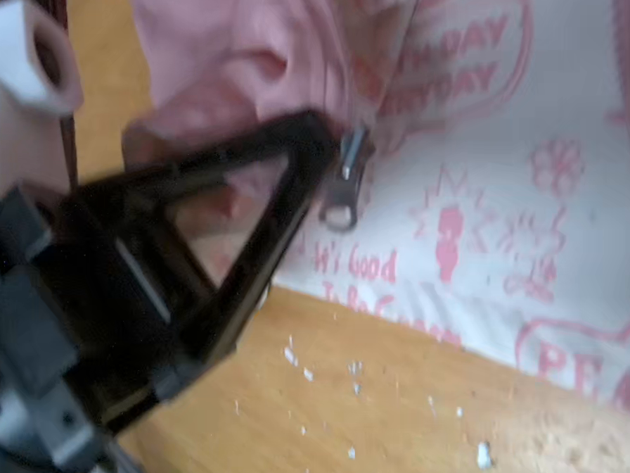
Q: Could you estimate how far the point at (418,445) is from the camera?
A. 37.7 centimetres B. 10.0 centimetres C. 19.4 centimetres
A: C
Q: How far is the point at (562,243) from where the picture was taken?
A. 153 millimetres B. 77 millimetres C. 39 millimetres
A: A
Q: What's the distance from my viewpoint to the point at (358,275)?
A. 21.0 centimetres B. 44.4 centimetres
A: A
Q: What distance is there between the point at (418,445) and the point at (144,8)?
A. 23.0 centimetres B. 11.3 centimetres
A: A
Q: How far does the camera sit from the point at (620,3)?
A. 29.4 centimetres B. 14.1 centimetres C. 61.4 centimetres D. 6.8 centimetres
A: B
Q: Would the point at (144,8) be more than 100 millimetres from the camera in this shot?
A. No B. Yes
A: B
